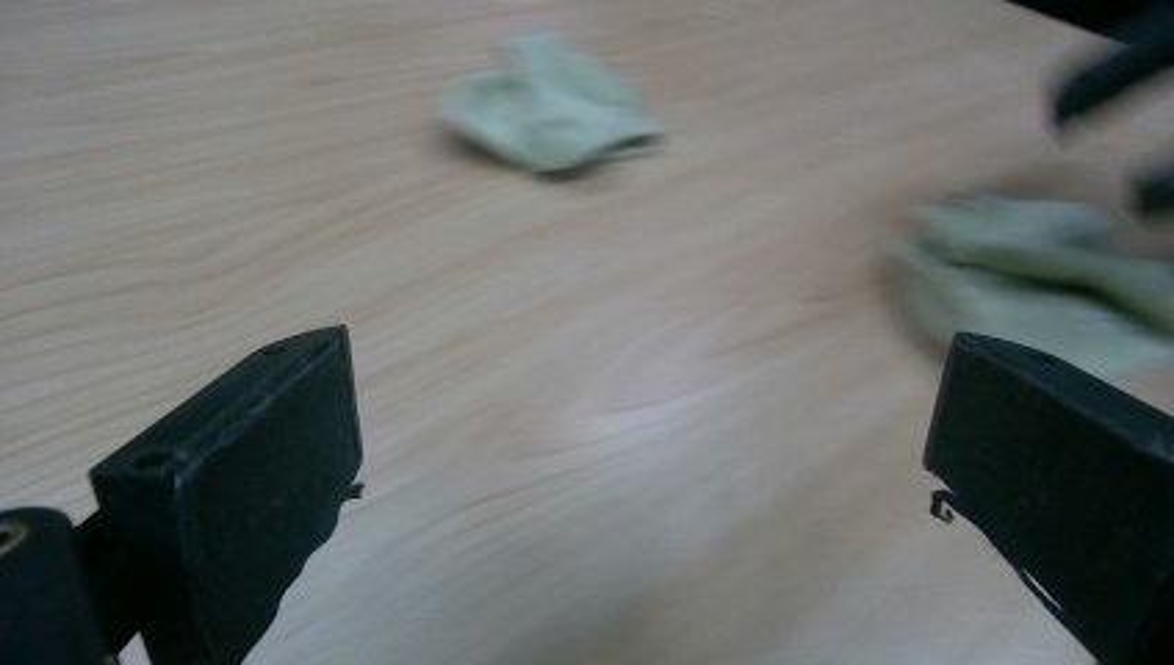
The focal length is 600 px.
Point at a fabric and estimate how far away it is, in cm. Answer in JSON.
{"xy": [552, 112], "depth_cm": 25.4}
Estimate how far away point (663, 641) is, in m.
0.130
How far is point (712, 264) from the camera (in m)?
0.219
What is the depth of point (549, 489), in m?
0.153
